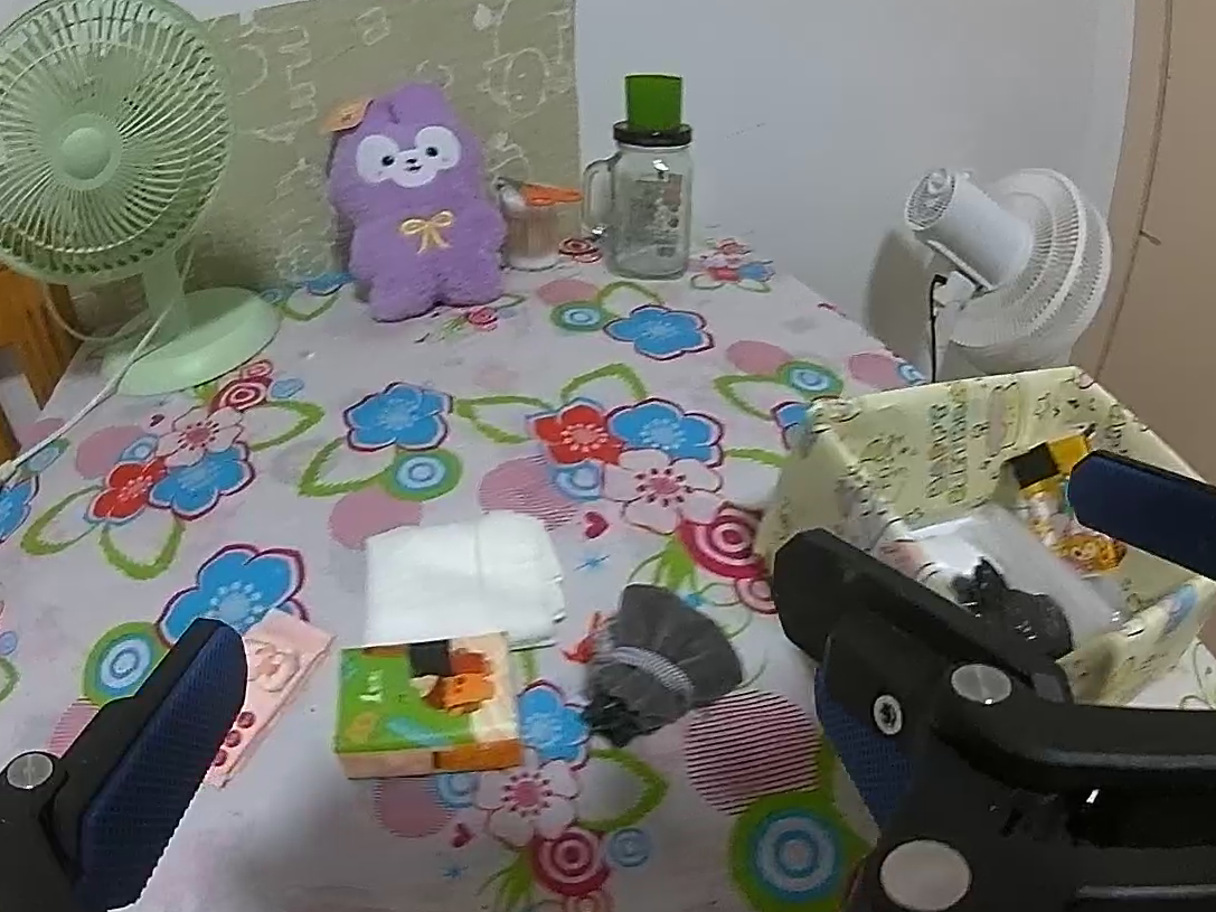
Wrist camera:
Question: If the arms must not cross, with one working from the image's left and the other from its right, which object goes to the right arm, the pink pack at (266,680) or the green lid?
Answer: The green lid

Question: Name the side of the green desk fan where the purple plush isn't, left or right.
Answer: Left

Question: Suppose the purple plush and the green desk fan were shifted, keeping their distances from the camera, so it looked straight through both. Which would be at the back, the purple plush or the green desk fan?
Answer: The purple plush

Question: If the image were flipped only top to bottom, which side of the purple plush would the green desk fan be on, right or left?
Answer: Left

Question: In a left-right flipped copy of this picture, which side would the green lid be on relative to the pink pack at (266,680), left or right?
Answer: Left

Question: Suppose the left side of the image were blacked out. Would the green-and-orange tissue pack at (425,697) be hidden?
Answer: Yes

